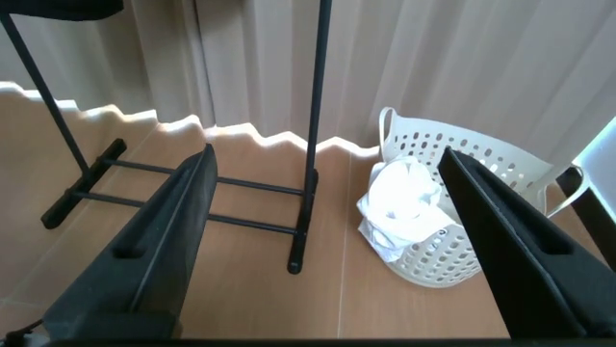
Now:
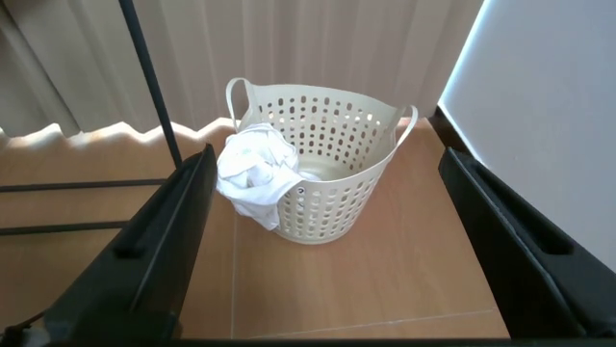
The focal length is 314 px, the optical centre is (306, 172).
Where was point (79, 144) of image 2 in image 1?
[210, 136]
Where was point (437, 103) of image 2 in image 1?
[572, 162]
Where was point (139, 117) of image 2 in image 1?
[267, 123]
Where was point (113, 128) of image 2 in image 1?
[240, 127]
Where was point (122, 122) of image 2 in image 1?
[249, 124]
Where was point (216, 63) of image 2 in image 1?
[351, 86]
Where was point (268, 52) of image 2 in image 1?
[404, 83]
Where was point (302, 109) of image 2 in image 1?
[435, 146]
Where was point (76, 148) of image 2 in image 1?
[207, 140]
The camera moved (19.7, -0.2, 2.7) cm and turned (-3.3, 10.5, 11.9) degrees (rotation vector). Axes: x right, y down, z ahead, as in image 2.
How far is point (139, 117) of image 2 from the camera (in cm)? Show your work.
Same point in image 1: (267, 123)
Lens distortion: small
Without the rotation = (267, 123) rotated by (3.3, -10.5, -11.9) degrees = (194, 118)
Parallax in x = 194 − 139 = 55 px
Pixels from centre = 194 − 306 = -112 px
Depth = (focal length × move right − pixels from centre × move ahead) ÷ parallax = (314 × 19.7 − (-112) × 2.7) ÷ 55 = (6185.8 − (-302.4)) ÷ 55 = 6488.2 ÷ 55 = 118.0 cm
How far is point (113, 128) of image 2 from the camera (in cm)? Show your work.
Same point in image 1: (240, 127)
Lens distortion: small
Without the rotation = (240, 127) rotated by (3.3, -10.5, -11.9) degrees = (166, 127)
Parallax in x = 166 − 113 = 53 px
Pixels from centre = 166 − 306 = -140 px
Depth = (focal length × move right − pixels from centre × move ahead) ÷ parallax = (314 × 19.7 − (-140) × 2.7) ÷ 53 = (6185.8 − (-378)) ÷ 53 = 6563.8 ÷ 53 = 123.8 cm
